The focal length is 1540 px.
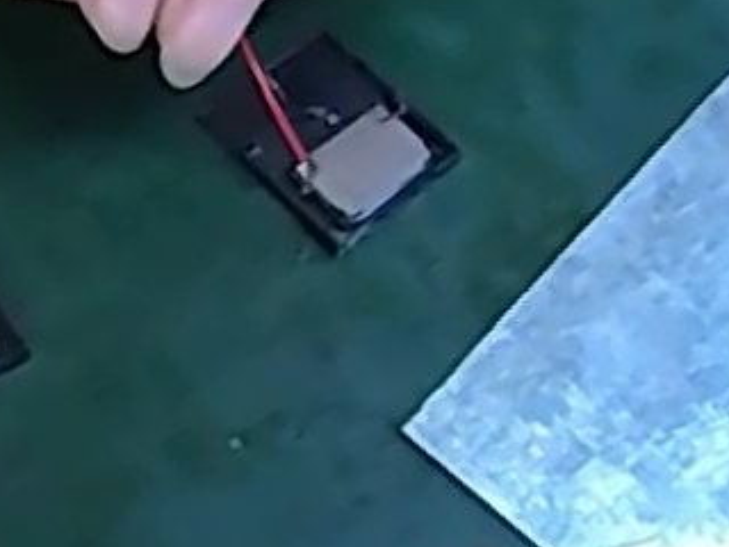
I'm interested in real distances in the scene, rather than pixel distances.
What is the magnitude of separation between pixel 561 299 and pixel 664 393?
0.74 inches

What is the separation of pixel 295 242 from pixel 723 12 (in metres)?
0.079

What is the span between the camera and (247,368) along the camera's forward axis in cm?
20.8

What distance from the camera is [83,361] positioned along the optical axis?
0.677 ft

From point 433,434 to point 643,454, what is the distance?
0.028 metres

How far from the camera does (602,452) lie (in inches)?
8.03

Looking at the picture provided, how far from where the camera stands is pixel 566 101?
0.233 m

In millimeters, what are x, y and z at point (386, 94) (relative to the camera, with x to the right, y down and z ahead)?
(3, -26, 227)

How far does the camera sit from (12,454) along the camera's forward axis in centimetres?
20.0

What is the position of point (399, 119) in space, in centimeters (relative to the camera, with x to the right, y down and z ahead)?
(0.5, -2.2, 22.4)

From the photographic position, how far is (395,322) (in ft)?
0.697

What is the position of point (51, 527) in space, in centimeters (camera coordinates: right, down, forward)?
(-4.0, 3.2, 19.6)

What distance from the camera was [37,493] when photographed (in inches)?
7.79

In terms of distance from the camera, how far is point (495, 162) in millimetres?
228

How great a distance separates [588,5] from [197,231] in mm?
73

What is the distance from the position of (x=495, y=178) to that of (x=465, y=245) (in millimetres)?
13

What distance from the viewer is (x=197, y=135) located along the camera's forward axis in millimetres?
225

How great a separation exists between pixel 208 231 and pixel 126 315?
0.057ft
